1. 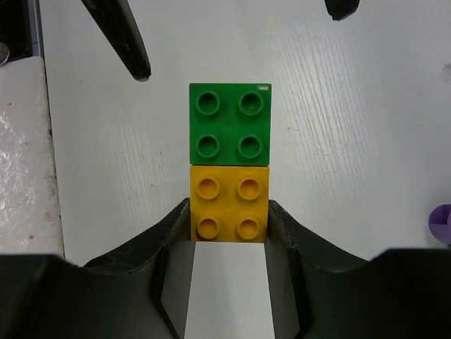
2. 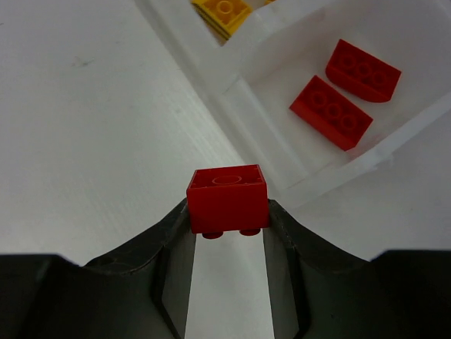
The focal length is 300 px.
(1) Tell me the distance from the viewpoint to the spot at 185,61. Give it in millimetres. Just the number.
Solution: 274
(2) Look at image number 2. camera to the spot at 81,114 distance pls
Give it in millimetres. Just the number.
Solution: 257
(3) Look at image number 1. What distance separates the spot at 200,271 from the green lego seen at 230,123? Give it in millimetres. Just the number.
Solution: 224
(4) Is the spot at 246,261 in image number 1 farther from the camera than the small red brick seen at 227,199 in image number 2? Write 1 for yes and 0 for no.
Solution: 1
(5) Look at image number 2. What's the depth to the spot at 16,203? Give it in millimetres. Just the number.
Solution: 239
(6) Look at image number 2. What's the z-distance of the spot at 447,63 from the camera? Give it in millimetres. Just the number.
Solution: 239
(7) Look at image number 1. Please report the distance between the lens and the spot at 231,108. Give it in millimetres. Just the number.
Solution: 116
